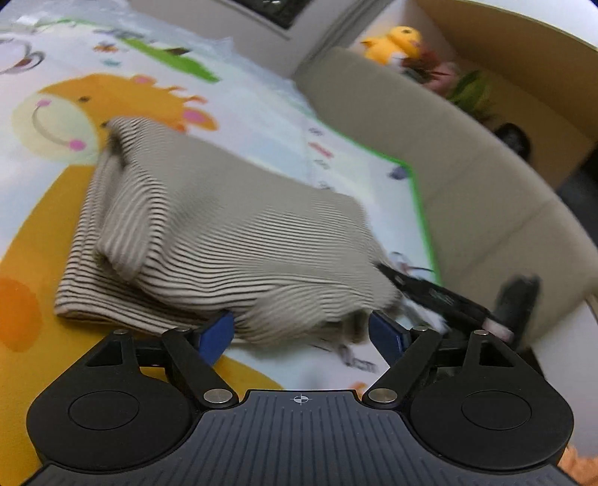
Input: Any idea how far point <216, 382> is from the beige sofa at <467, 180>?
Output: Estimated: 0.63 m.
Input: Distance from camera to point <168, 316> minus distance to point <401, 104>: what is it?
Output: That's about -0.59 m.
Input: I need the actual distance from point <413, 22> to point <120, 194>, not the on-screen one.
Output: ~1.70 m
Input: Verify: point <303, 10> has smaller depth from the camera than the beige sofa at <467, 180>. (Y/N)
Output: N.
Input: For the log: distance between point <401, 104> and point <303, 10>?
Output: approx 1.61 m
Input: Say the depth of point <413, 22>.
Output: About 1.08 m from the camera.
